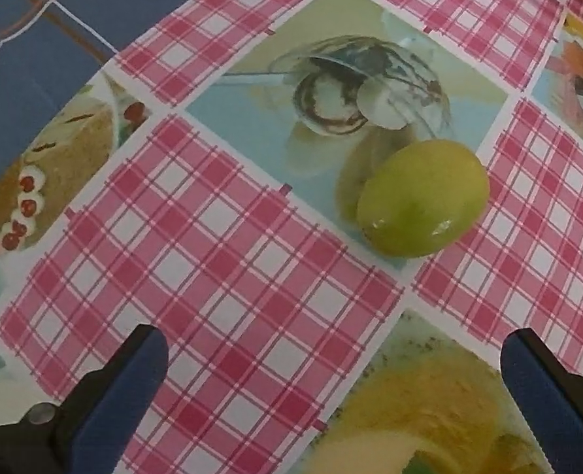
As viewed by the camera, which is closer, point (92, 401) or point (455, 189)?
point (92, 401)

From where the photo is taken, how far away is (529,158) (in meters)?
0.162

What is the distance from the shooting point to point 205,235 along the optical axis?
0.475 feet

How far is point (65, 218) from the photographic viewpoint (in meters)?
0.142

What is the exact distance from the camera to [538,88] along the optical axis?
0.560ft

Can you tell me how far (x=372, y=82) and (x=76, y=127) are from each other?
13.2cm

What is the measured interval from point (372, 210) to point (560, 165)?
11.3 cm

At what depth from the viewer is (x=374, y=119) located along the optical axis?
16.2 cm

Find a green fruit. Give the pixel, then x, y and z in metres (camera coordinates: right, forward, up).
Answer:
(422, 199), at (0.042, 0.123, 0.012)

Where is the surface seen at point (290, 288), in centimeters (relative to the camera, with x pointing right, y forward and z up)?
(0.0, 14.2, -1.8)

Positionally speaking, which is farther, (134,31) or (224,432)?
(134,31)

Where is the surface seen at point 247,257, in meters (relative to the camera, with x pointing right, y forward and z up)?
(-0.016, 0.144, -0.008)

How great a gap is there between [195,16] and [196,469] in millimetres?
194

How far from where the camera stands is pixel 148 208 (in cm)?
14.5

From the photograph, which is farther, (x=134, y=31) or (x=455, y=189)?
(x=134, y=31)

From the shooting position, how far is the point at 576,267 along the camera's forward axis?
0.151m

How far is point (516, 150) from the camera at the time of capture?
16.2cm

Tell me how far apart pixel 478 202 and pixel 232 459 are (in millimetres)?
124
